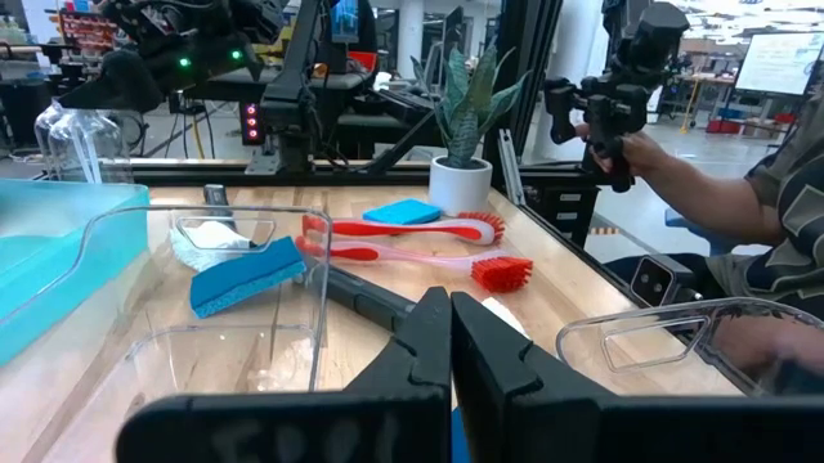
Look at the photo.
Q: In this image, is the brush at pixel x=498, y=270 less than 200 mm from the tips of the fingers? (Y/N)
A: N
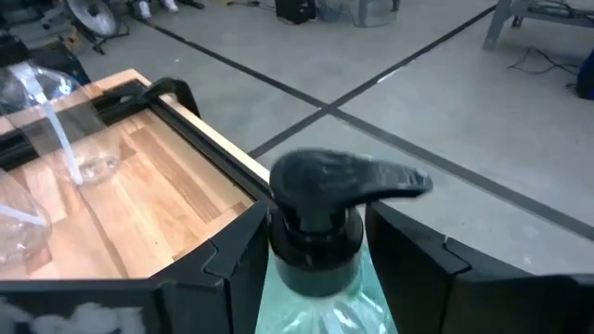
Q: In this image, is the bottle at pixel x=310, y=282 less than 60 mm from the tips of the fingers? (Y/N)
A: Y
